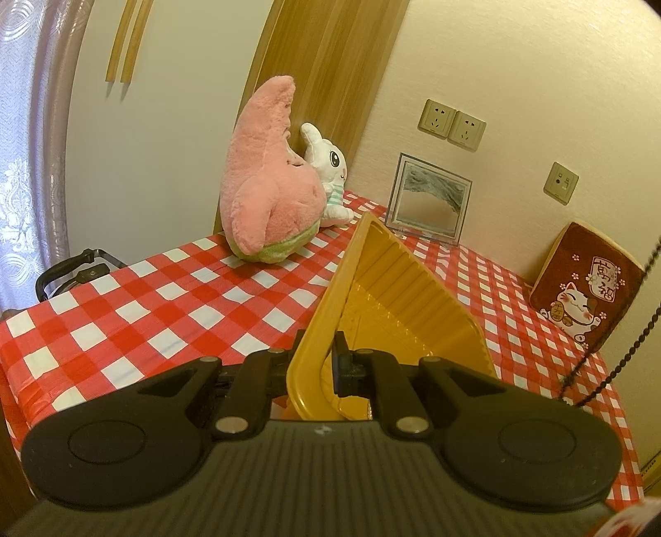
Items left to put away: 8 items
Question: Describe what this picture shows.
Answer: A black two-fingered gripper is at a yellow plastic basket above a covered table that holds plush toys, a picture frame and a dark red item with a white cat on it.

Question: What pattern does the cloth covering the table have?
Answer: Red and white checks

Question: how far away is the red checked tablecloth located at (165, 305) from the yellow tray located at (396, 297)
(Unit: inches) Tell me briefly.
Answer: Estimated: 10.0 inches.

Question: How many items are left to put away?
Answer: 8 items

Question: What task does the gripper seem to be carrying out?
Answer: It seems to be gripping and moving a yellow plastic basket over a table.

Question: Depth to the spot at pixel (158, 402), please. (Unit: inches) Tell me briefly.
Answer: I'd estimate 2.4 inches.

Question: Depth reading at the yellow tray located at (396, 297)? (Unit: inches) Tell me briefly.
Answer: 13.8 inches, roughly.

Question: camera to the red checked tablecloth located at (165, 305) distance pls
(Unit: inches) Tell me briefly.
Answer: I'd estimate 11.1 inches.

